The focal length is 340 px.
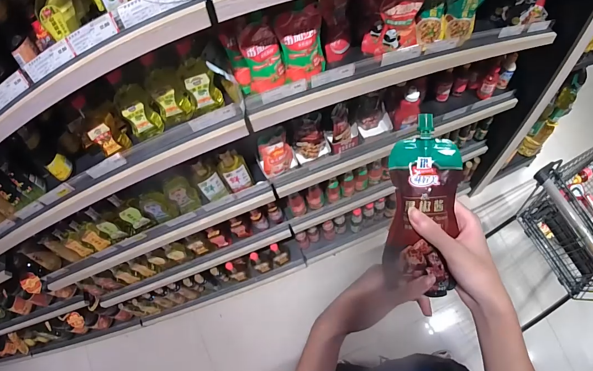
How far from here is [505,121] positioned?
1.14m

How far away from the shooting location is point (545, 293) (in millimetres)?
1381

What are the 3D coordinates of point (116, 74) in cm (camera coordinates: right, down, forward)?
(-32.5, -18.3, 51.2)

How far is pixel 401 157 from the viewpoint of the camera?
34.1cm

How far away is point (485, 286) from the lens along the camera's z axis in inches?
12.00

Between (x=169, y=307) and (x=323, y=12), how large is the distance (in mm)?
1486

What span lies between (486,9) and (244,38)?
0.66m

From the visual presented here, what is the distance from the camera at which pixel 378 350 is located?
4.349ft

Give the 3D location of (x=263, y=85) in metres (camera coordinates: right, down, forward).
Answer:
(-0.068, -0.191, 0.639)

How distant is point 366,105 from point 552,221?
0.75 m

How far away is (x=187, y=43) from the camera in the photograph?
52.2 centimetres

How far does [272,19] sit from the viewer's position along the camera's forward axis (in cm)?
55.5

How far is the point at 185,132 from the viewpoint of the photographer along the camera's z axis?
0.65 metres

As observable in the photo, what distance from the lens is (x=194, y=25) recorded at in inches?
16.96

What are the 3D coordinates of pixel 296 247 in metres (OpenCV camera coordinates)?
(-0.006, 0.277, 1.529)
